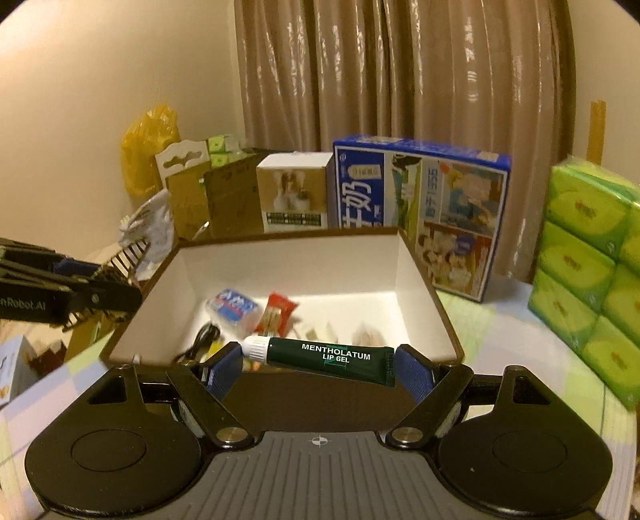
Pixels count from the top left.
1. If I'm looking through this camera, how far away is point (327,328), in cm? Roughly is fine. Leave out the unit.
42
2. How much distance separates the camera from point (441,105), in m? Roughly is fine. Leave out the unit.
1.09
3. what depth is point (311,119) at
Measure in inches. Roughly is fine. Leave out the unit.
57
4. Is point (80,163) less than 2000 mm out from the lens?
Yes.
